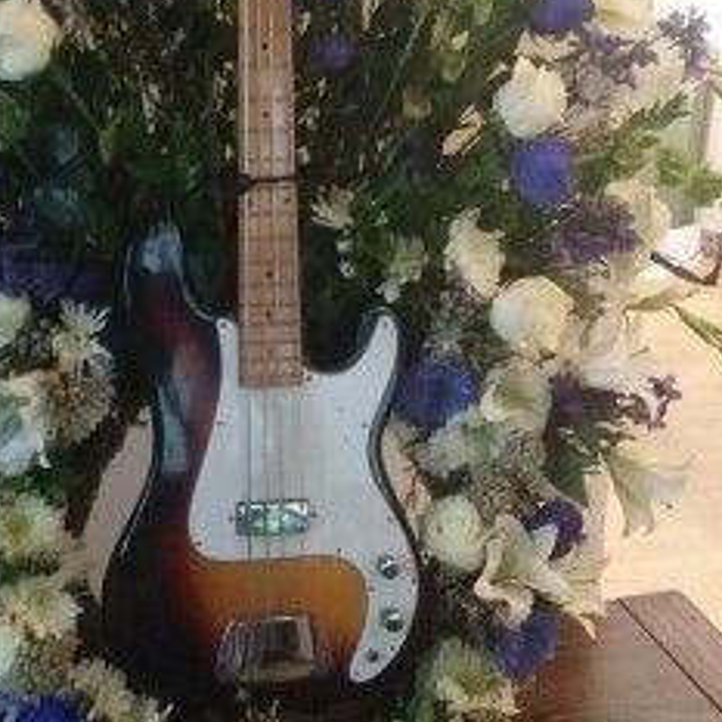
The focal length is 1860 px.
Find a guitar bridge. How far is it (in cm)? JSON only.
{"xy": [271, 652], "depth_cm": 189.2}
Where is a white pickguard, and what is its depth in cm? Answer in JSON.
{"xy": [317, 475], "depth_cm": 182.5}
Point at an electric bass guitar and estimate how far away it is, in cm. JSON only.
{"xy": [243, 388], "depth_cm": 178.0}
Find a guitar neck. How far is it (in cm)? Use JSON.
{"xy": [268, 85], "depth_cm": 172.5}
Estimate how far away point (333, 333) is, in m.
1.88
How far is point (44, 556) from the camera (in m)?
1.76
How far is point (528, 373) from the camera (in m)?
1.80
